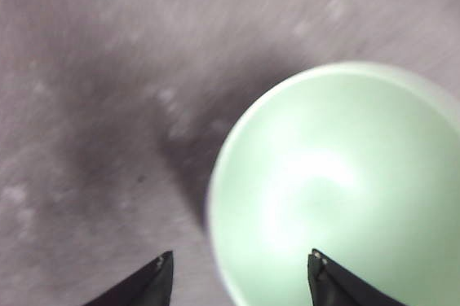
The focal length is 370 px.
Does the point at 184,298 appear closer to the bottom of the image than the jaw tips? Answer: Yes.
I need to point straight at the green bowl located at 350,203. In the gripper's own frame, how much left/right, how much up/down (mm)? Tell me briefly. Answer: It's 81 millimetres right and 37 millimetres down.
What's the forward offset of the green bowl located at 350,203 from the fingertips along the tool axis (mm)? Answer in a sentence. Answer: The forward distance from the fingertips along the approach axis to the green bowl located at 350,203 is 143 millimetres.
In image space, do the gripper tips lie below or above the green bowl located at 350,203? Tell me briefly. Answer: In the image, the gripper tips are below the green bowl located at 350,203.
